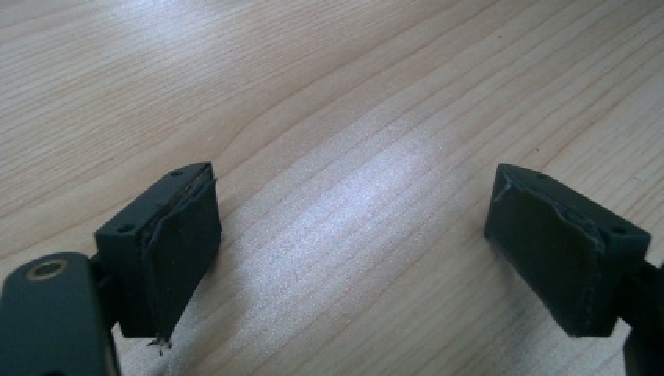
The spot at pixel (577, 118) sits 4.9 inches from the camera.
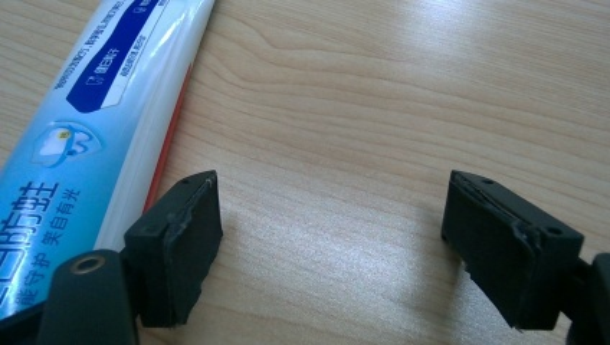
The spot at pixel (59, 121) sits 3.4 inches from the camera.
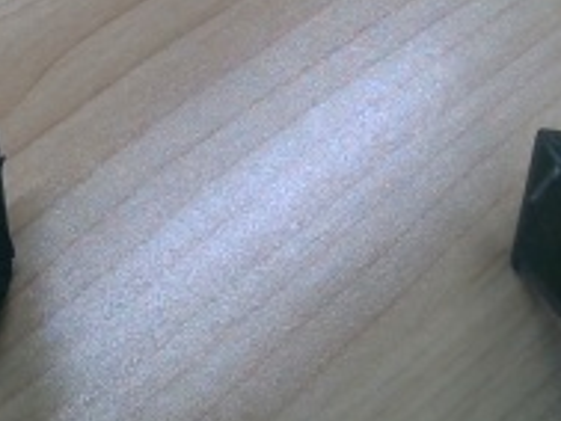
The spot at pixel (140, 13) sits 4.7 inches from the camera.
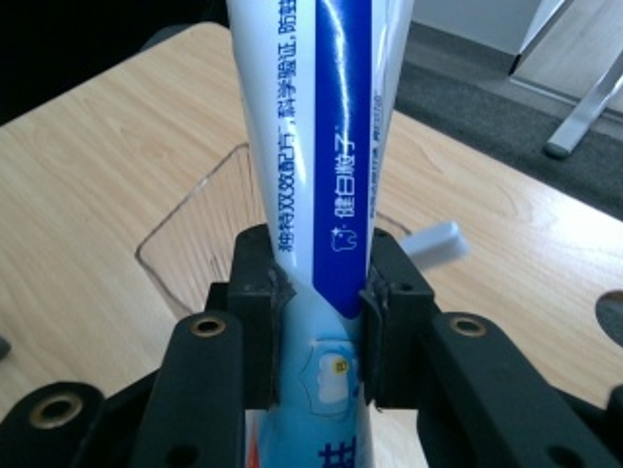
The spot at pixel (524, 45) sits 57.0 inches from the camera.
